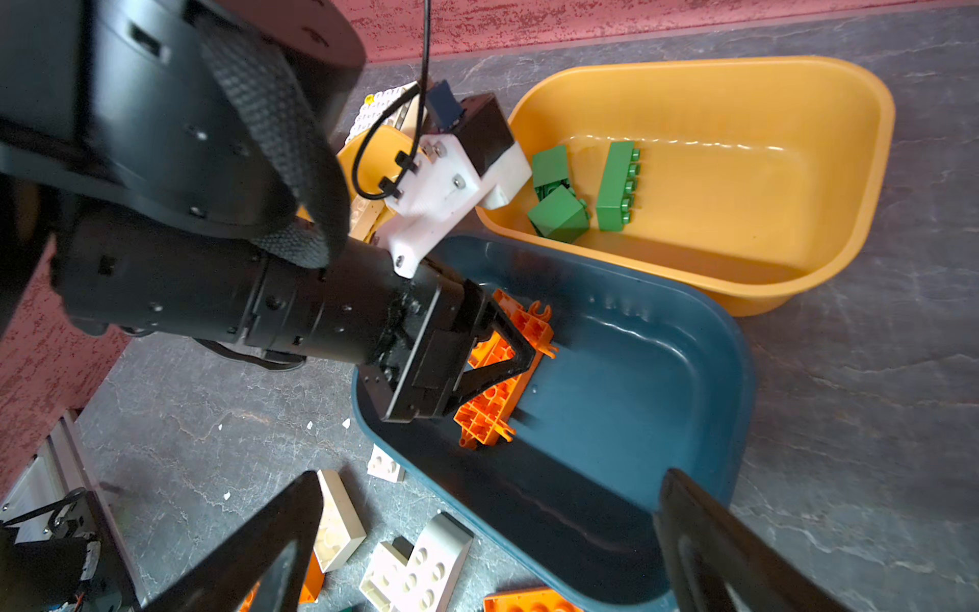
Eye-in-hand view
Would it be false to say the green brick at column 617, row 192 is to the left of the white block at column 341, row 534 from the camera's view?

yes

To avoid crossing, the arm entering from the image's right edge should take which object, the green brick at column 617, row 192 or the white block at column 341, row 534?

the green brick

